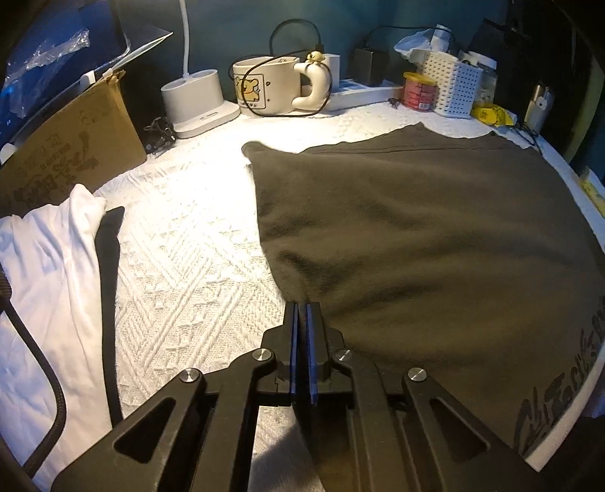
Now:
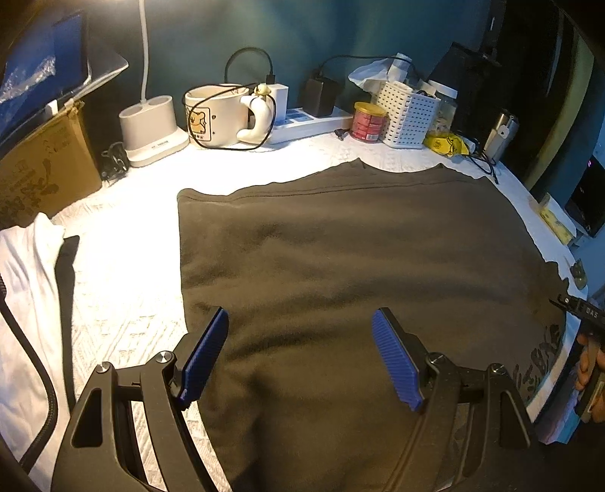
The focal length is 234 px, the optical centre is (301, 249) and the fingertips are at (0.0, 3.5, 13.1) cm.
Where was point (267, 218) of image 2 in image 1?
[353, 168]
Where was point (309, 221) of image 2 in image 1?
[395, 173]
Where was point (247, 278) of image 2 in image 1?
[341, 228]
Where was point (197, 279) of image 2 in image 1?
[281, 231]
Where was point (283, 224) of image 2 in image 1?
[370, 175]
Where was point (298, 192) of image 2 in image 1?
[371, 151]
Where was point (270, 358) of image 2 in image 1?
[377, 315]
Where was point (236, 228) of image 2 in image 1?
[321, 175]
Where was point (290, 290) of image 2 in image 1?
[390, 240]
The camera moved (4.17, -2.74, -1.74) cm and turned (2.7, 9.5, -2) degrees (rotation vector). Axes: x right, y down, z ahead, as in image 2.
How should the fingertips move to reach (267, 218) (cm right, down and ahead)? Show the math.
In image 1: (353, 168)
Lens distortion: too large to triangulate
Depth by eye ≈ 19.5 cm
Right of the camera = (x − centre x) × depth / focal length = (267 − 301) × 19.5 / 234 = -2.8 cm
Down from the camera = (y − centre y) × depth / focal length = (218 − 249) × 19.5 / 234 = -2.6 cm
Offset = (right, down, depth) − fingertips = (-2.8, -2.6, 19.5) − (0.0, 3.5, 13.1) = (-2.8, -6.1, 6.4) cm
Between the fingers? no
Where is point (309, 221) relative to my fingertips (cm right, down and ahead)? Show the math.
In image 1: (395, 173)
Lens distortion: too large to triangulate
Depth by eye ≈ 20.7 cm
Right of the camera = (x − centre x) × depth / focal length = (309 − 301) × 20.7 / 234 = 0.7 cm
Down from the camera = (y − centre y) × depth / focal length = (221 − 249) × 20.7 / 234 = -2.5 cm
Offset = (right, down, depth) − fingertips = (0.7, -2.5, 20.7) − (0.0, 3.5, 13.1) = (0.7, -6.0, 7.6) cm
Between the fingers? no
